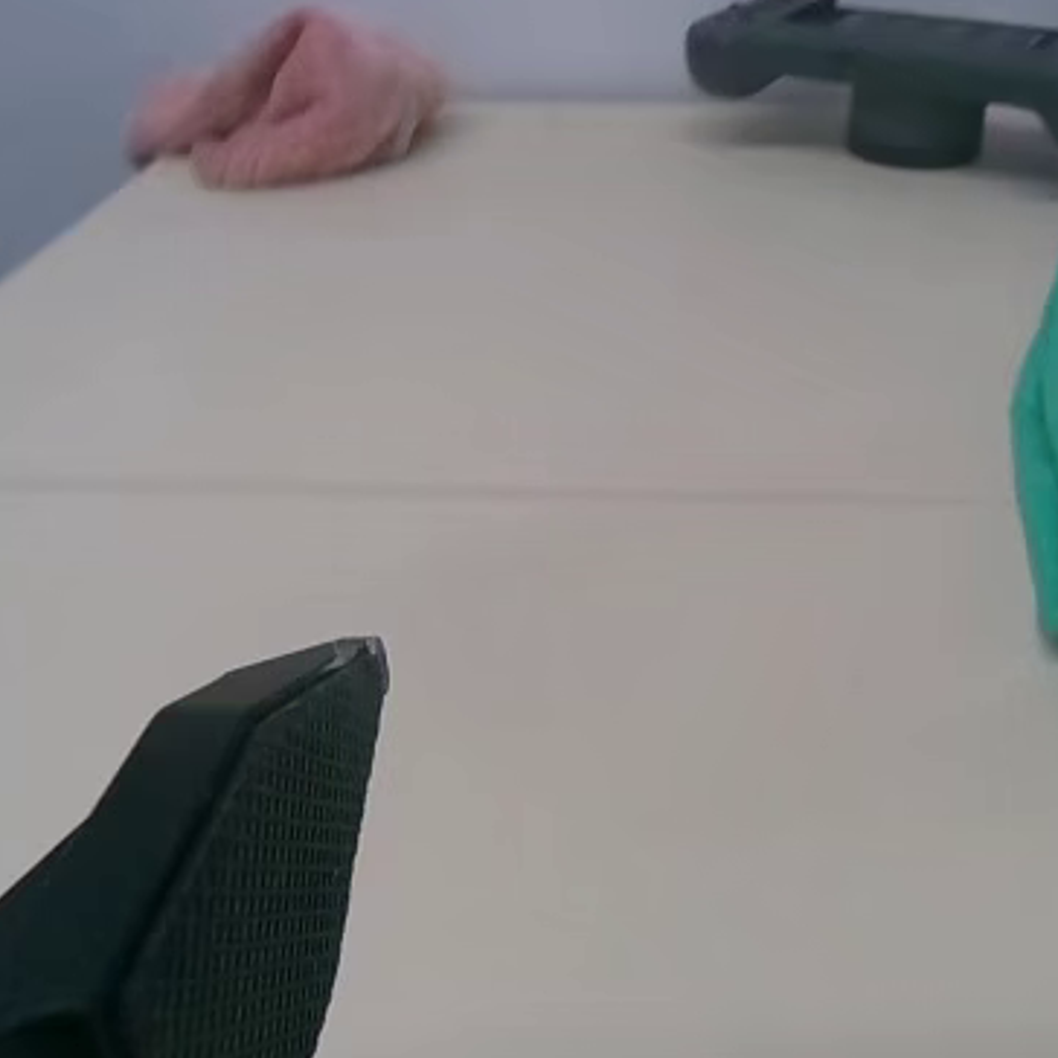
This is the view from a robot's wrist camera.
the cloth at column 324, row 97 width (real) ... 0.07 m.
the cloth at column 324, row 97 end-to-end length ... 0.15 m.
